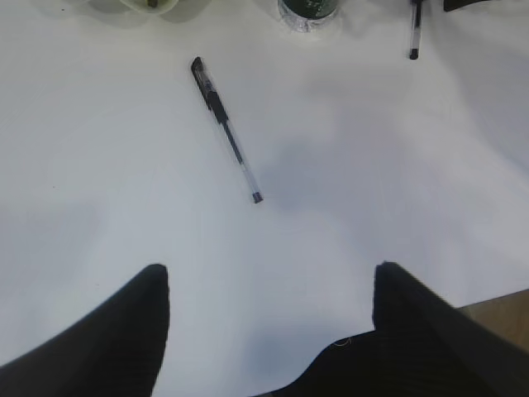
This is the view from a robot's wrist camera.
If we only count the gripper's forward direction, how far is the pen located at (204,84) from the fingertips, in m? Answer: 0.29 m
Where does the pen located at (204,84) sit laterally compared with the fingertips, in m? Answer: left by 0.06 m
